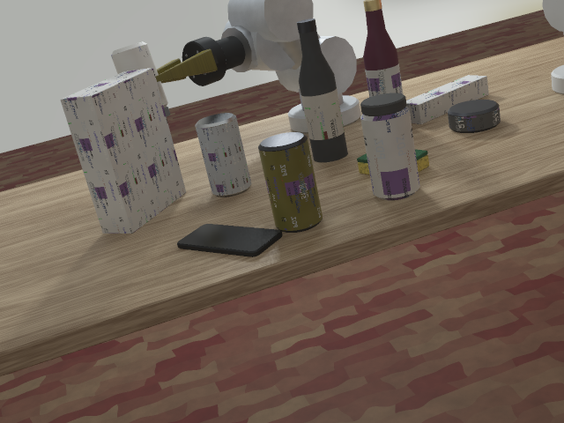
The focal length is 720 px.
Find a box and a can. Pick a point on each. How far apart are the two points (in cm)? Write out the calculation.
Box: pixel (125, 149), depth: about 106.8 cm
Can: pixel (223, 154), depth: about 111.7 cm
Gap across the image: about 14.1 cm
Depth gap = 111.7 - 106.8 = 4.9 cm
Distance = sqrt(gap across the image^2 + depth gap^2) = sqrt(14.1^2 + 4.9^2) = 14.9 cm
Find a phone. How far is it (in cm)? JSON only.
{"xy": [230, 240], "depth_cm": 96.1}
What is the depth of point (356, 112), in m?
1.40
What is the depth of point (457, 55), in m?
5.26
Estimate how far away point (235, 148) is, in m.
1.12
